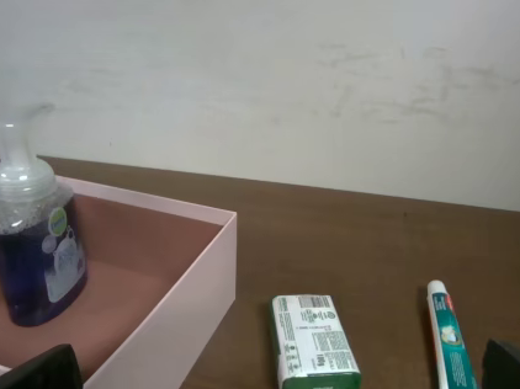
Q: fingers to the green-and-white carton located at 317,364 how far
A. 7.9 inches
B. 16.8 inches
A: A. 7.9 inches
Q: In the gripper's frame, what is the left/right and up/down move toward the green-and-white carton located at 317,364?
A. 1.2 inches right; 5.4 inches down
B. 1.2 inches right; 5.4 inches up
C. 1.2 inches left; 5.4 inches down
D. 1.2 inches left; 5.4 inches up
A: A. 1.2 inches right; 5.4 inches down
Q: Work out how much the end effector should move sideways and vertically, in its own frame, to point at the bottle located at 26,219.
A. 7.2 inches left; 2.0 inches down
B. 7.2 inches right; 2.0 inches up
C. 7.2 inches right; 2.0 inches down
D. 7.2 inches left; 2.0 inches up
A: A. 7.2 inches left; 2.0 inches down
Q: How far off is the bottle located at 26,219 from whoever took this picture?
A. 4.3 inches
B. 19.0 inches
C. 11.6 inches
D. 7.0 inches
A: C. 11.6 inches
